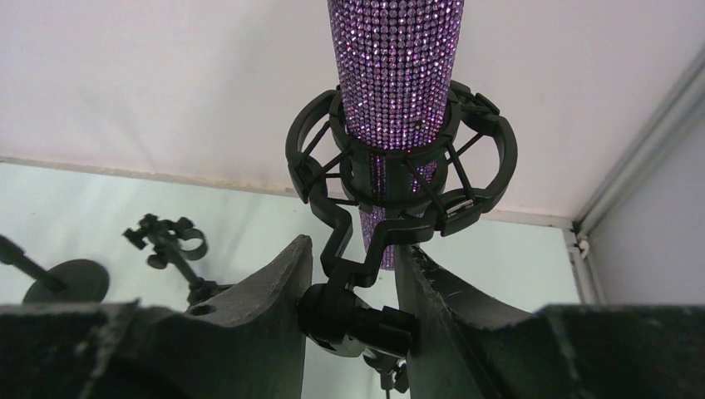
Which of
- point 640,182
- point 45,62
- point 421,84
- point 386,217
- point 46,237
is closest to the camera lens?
point 421,84

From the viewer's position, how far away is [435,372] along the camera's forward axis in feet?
0.240

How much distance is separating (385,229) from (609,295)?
56.9 cm

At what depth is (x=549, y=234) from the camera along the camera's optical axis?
57.8cm

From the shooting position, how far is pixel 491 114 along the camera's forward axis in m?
0.160

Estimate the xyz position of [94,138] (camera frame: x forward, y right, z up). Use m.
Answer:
(0.650, -0.480, 0.115)

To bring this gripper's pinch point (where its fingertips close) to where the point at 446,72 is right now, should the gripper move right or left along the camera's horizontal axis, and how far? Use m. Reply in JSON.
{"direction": "right", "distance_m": 0.030}

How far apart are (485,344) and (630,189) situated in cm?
59.7

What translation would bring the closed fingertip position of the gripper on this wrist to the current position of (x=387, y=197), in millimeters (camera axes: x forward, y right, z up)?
(1, 14, 19)

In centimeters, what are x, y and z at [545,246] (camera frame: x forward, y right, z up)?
(56.4, 30.2, -7.2)

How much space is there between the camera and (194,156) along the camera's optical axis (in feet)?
2.122

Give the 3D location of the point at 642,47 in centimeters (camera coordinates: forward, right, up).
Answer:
(39.1, 31.6, 16.9)

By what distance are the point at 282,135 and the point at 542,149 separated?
0.394 meters

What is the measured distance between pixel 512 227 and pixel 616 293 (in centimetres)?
16.9

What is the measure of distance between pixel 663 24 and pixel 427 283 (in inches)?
18.13

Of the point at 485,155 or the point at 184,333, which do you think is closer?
the point at 184,333

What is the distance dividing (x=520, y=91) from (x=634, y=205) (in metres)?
0.243

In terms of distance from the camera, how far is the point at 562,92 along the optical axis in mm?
445

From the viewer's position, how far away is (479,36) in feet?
1.339

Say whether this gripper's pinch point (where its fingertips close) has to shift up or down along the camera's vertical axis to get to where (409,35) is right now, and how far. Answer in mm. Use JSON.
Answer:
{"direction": "up", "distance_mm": 64}

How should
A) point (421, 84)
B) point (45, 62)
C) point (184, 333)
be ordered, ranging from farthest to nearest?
point (45, 62)
point (421, 84)
point (184, 333)

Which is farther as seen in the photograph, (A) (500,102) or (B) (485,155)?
(B) (485,155)

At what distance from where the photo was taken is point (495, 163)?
0.551 meters

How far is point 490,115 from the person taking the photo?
15.9 centimetres

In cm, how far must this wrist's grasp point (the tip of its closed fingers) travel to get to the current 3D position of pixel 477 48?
36.4

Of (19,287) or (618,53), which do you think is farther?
(19,287)

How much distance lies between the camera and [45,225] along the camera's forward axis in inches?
23.96
